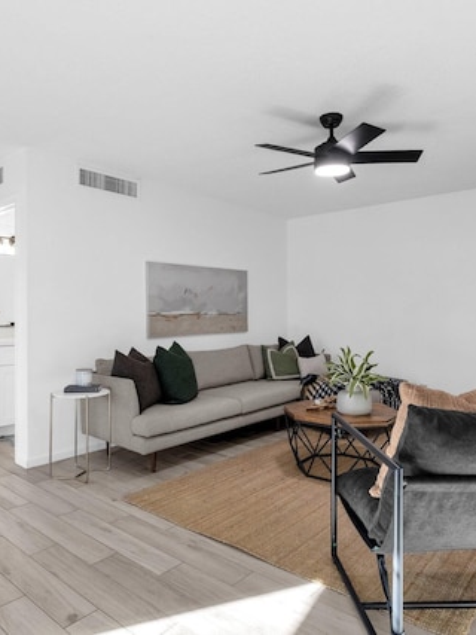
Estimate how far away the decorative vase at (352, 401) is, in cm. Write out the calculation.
Endpoints: (335, 402), (372, 402)
True span ≈ 27.5 cm
Span in pixels = 372 - 335 = 37 px
Focal length ≈ 460 px
Distance from the camera = focal length · true span / span in pixels = 460 · 27.5 / 37 = 341.9 cm
